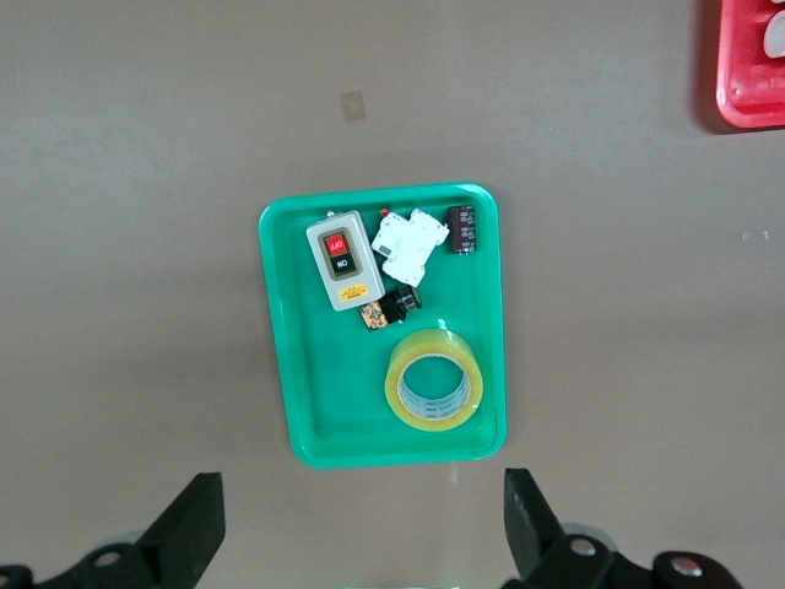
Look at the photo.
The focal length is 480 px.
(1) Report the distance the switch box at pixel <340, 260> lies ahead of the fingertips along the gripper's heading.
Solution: 0.347 meters
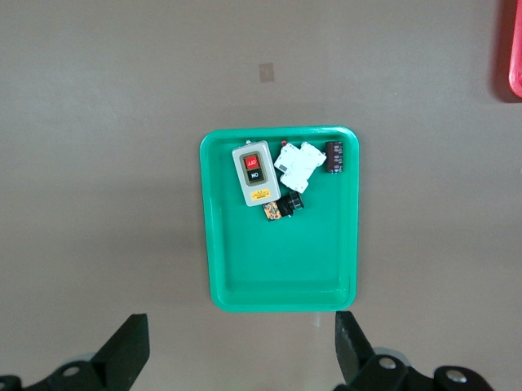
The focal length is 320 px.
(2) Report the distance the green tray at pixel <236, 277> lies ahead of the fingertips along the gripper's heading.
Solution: 0.428 meters
